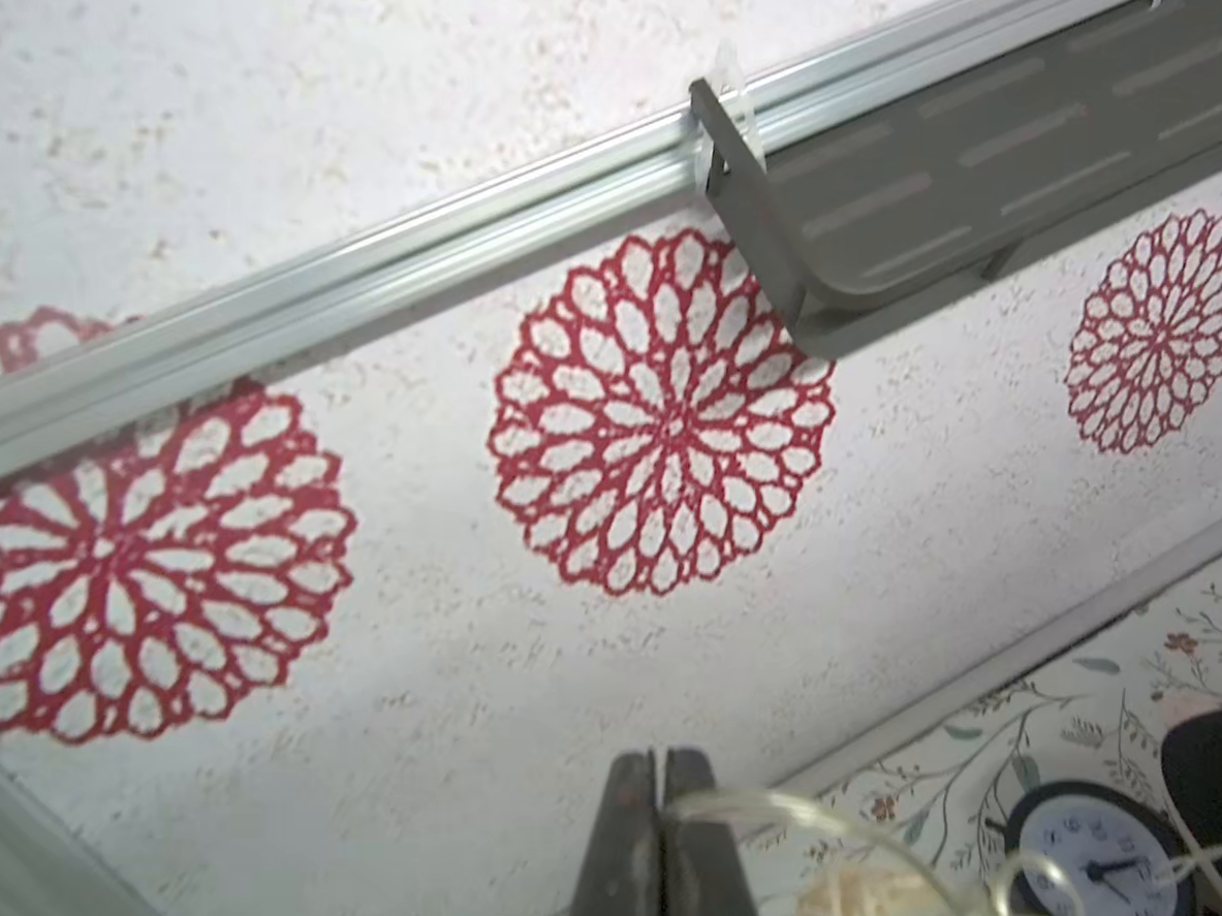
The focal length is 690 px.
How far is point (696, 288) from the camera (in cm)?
37.3
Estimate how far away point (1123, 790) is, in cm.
41.9
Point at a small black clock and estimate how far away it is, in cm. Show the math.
Position in the image: (1114, 846)
Opposite edges: (1085, 907), (1176, 834)
Size in the image = sqrt((1176 - 1085)^2 + (907 - 834)^2) = 117 px
Real size: about 6.2 cm
Depth = focal length * real size / size in the image = 690 * 6.2 / 117 = 36.6 cm
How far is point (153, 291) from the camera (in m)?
0.306
